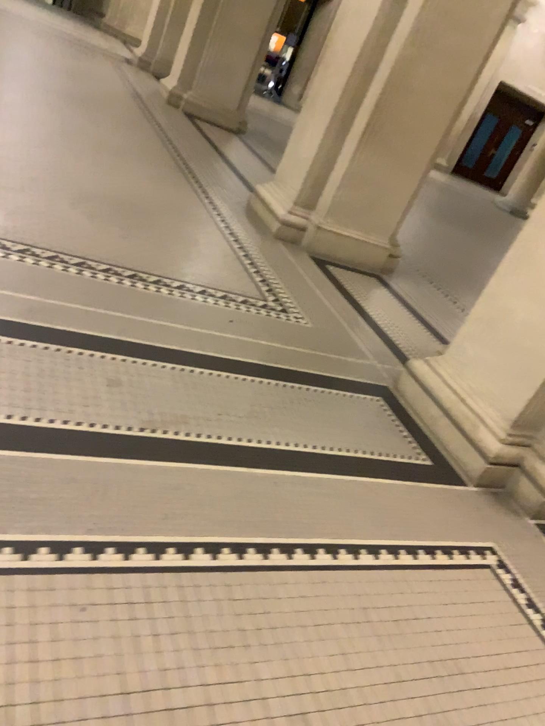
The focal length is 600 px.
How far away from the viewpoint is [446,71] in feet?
14.0

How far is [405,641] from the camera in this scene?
167 centimetres

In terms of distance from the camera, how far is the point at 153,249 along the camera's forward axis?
135 inches

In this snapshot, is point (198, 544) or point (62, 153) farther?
point (62, 153)

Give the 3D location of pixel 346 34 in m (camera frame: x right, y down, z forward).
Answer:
(0.52, -2.25, 4.23)

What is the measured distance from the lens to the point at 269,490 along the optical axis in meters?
2.01

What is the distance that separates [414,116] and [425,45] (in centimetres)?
46

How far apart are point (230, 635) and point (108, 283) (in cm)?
182

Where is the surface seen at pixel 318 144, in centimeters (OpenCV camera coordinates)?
(34, -156, 447)

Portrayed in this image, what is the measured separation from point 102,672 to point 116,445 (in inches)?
29.4

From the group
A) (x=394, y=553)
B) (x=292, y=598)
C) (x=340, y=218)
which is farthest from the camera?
(x=340, y=218)

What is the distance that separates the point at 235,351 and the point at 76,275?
81cm

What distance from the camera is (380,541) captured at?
1.99 m

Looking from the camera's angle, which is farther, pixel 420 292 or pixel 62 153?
pixel 420 292

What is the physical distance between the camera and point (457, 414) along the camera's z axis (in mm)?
2740

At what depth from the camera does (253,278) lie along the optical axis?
12.1ft

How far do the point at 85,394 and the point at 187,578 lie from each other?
776 mm

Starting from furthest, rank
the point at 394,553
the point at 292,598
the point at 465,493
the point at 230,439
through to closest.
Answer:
the point at 465,493 → the point at 230,439 → the point at 394,553 → the point at 292,598

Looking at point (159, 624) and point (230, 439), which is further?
point (230, 439)

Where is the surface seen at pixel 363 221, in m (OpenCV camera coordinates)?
(0.71, -1.04, 4.70)

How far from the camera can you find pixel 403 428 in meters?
2.79

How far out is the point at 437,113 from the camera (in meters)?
4.48

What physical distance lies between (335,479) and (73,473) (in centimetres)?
95
